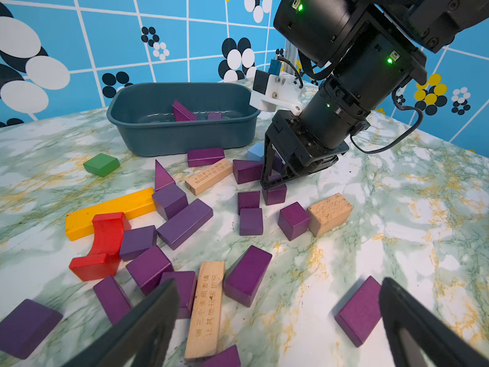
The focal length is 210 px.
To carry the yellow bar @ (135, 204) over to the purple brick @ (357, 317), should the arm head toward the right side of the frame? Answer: yes
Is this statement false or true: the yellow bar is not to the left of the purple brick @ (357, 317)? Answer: false
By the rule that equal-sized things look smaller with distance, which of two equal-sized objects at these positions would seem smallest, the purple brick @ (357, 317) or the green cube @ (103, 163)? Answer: the green cube
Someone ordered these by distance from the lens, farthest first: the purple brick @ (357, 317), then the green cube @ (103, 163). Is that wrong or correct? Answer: wrong
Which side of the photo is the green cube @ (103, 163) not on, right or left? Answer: right
